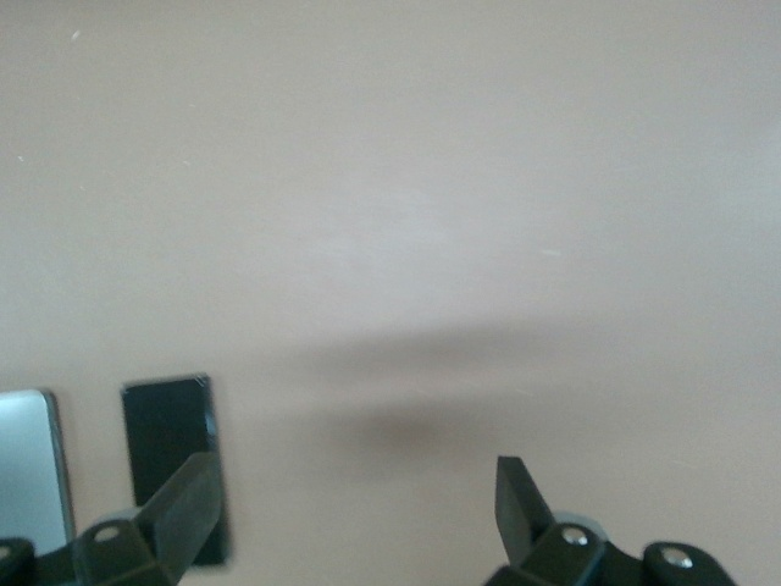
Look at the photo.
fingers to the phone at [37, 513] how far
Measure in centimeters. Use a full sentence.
Measured from the fingertips, the phone at [37, 513] is 38.3 centimeters away.
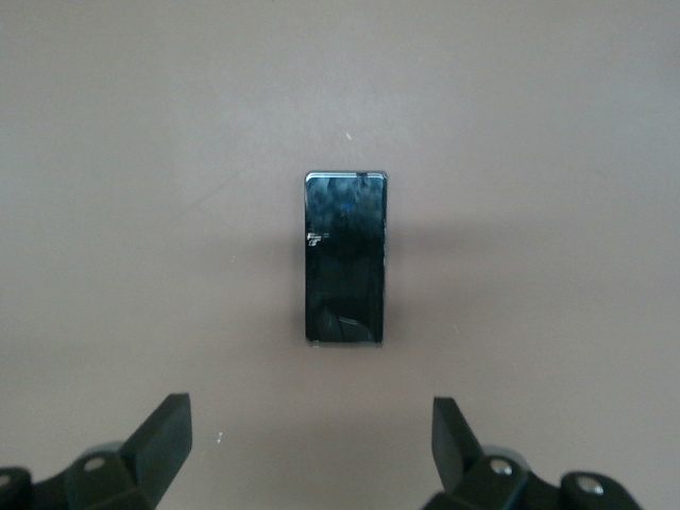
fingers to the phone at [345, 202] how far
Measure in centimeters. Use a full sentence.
Measured from the fingertips, the phone at [345, 202] is 21.0 centimeters away.
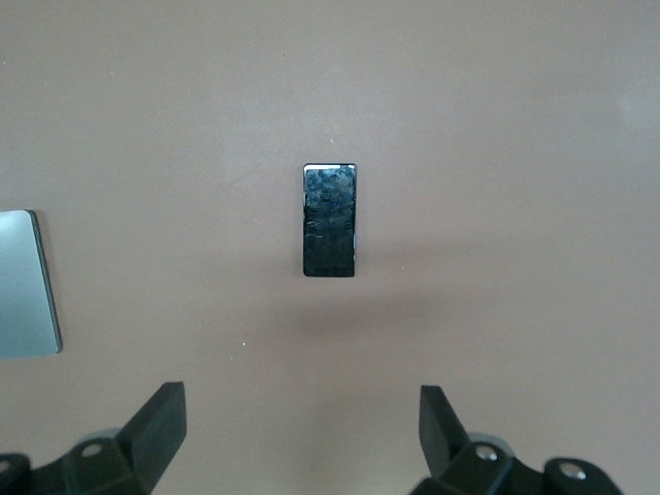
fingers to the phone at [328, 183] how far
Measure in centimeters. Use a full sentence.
Measured from the fingertips, the phone at [328, 183] is 40.7 centimeters away.
